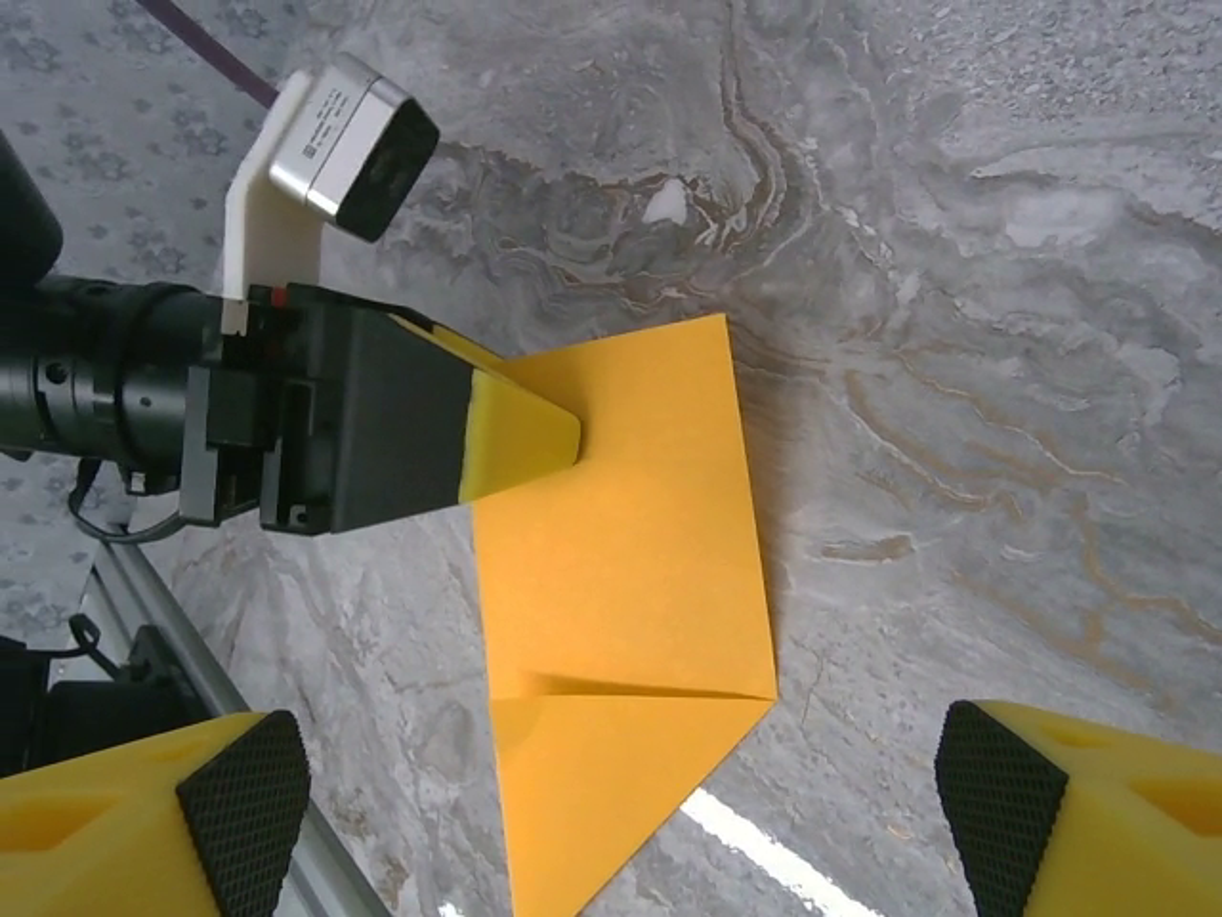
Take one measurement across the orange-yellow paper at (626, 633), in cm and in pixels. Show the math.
Physical size ≈ 14.5 cm
Endpoints: (593, 342), (649, 834)
Size in pixels = √((649 - 593)² + (834 - 342)²) = 495 px
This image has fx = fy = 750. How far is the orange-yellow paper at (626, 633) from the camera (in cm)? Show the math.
Distance from the camera = focal length × physical size / size in pixels = 750 × 14.5 / 495 = 22.0 cm
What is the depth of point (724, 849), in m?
0.20
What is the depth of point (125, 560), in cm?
63.6
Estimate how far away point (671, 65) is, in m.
0.29
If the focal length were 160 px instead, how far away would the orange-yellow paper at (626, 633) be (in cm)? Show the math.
Distance from the camera = focal length × physical size / size in pixels = 160 × 14.5 / 495 = 4.7 cm
